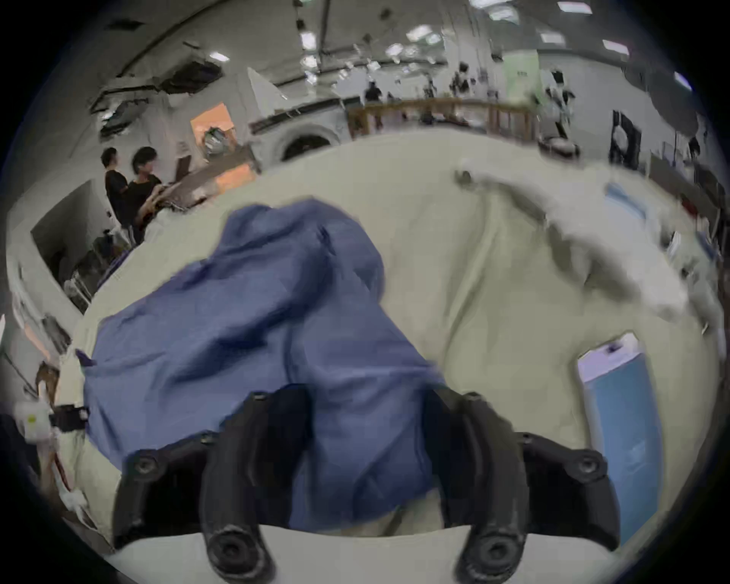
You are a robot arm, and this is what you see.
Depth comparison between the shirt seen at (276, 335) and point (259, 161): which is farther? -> point (259, 161)
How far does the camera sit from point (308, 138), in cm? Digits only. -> 109.7
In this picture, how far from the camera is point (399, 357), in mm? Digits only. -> 147
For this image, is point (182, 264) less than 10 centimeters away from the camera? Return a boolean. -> false
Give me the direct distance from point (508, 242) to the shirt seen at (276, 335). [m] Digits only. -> 0.214
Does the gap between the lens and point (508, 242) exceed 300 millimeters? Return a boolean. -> false
